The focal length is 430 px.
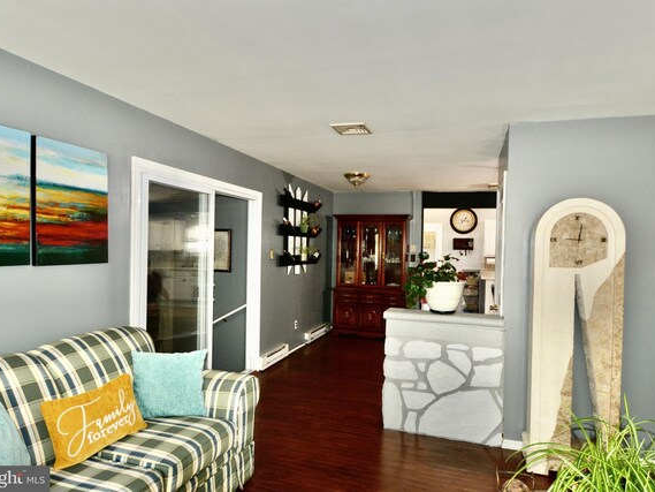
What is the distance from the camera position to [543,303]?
285 cm

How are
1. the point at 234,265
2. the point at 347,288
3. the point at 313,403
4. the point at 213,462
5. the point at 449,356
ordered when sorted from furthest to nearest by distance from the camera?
the point at 347,288 → the point at 234,265 → the point at 313,403 → the point at 449,356 → the point at 213,462

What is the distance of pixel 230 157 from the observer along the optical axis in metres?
4.19

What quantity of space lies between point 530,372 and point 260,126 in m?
2.65

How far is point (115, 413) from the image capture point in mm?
2188

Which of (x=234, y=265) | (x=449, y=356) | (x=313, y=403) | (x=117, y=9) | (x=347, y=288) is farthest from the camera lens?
(x=347, y=288)

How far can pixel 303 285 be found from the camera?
6.16 meters

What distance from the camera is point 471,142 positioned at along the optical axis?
145 inches

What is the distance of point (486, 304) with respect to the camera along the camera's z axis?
835 cm

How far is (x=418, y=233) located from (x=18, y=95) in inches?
220

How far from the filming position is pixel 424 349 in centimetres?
338

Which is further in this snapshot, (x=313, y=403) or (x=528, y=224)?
(x=313, y=403)

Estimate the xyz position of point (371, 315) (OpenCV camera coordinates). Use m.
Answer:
(0.68, 1.07, 6.72)

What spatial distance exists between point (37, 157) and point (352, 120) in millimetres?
1963

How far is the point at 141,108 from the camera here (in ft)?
10.0

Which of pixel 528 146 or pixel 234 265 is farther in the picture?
pixel 234 265

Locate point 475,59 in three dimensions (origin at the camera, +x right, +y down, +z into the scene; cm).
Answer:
(73, -91, 210)

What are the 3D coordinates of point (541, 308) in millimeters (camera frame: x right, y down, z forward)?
(1428, 414, 2855)

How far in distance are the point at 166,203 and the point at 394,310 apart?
202cm

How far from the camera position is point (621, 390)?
9.36ft

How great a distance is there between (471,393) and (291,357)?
8.96 ft

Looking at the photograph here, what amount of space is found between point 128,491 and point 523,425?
264 cm

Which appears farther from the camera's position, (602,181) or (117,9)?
(602,181)
